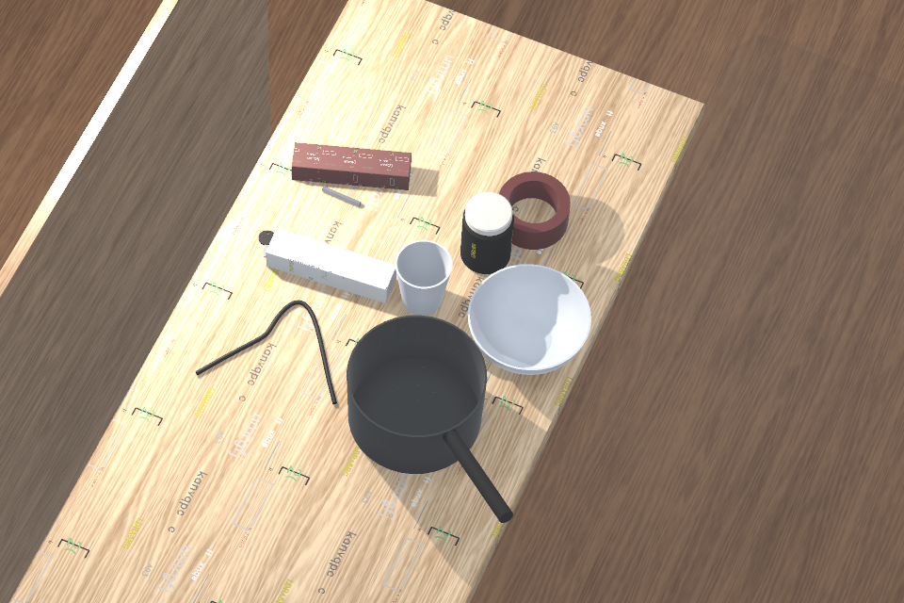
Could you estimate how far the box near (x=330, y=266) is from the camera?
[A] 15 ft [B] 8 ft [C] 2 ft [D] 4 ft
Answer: A
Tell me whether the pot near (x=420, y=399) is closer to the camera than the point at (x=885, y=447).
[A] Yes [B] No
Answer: A
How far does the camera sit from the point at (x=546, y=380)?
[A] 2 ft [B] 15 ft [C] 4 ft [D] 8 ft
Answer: B
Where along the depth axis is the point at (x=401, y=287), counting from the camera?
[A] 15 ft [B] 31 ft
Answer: A
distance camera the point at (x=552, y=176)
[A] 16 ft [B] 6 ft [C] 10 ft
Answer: A
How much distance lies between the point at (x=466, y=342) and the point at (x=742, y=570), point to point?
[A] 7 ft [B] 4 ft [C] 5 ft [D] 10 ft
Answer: B
